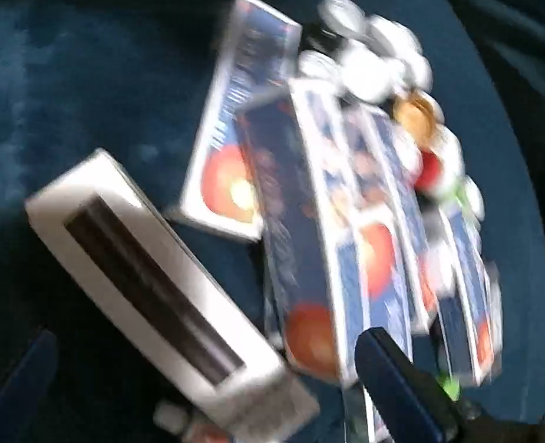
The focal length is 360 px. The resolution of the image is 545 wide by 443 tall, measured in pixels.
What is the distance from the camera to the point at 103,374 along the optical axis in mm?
128

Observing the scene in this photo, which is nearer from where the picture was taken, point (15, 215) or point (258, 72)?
point (15, 215)

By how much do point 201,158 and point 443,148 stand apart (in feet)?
0.625

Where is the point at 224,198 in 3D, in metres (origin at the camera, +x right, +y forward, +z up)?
(-0.020, 0.151, 0.010)

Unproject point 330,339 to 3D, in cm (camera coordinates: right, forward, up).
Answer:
(2.4, 13.9, -4.7)

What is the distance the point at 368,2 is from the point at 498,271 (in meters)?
0.273

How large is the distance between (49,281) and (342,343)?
0.120 meters

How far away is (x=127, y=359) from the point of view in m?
0.134

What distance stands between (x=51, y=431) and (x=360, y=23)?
1.014 ft

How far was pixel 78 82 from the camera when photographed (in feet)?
0.468

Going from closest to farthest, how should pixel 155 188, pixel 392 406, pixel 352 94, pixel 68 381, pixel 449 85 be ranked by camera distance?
pixel 392 406 < pixel 68 381 < pixel 155 188 < pixel 352 94 < pixel 449 85

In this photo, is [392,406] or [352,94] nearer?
[392,406]

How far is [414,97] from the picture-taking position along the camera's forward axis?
9.51 inches

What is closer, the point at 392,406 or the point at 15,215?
the point at 392,406

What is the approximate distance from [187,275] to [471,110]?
0.338 metres

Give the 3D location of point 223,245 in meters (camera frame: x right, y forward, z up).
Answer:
(-0.023, 0.166, -0.011)

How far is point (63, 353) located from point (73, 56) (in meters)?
0.138

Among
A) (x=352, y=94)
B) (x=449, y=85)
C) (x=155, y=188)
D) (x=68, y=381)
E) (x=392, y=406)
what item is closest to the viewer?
(x=392, y=406)

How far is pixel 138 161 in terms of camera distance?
0.498 feet

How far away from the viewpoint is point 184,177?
0.162 meters

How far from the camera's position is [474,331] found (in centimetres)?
21.2

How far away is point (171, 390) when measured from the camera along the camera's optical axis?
141mm

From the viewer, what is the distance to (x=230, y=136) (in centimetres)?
15.8
